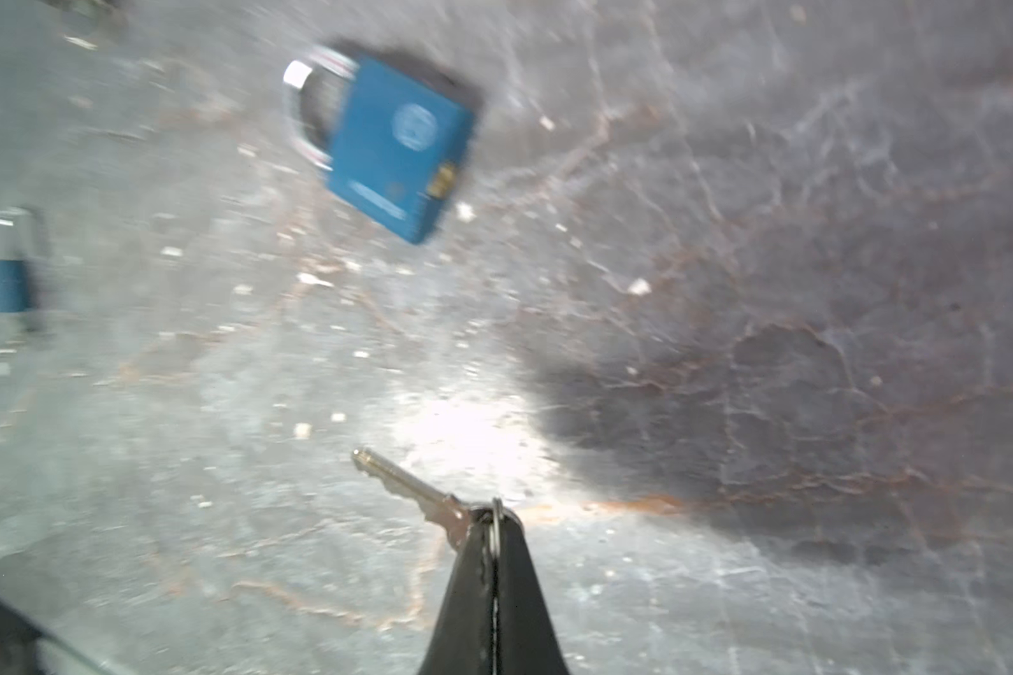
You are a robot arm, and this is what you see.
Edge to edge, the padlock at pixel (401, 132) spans 4 cm.
